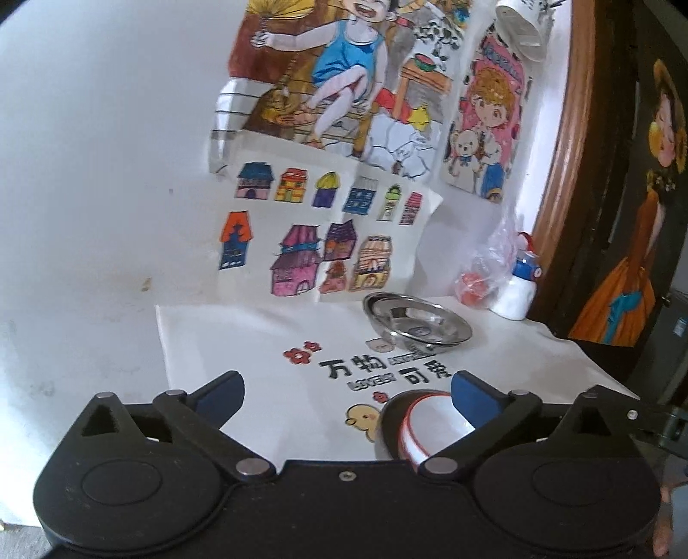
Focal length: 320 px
The z-distance from the camera to the point at (x=615, y=371) is 108.3cm.
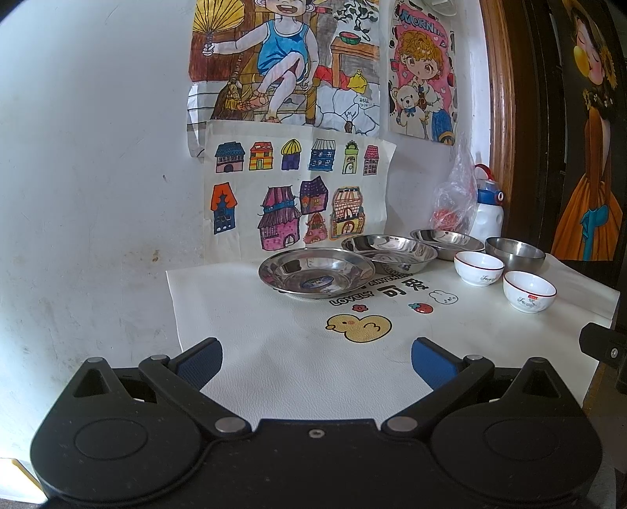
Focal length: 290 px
The z-distance from the camera to the point at (x=215, y=214) is 45.1cm.
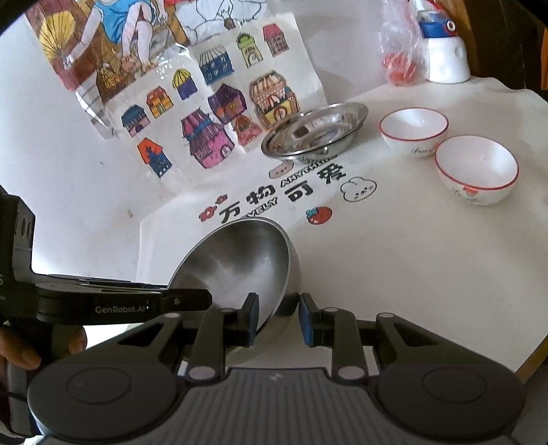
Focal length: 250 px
The z-distance from the camera to the point at (x=489, y=254) is 15.2cm.
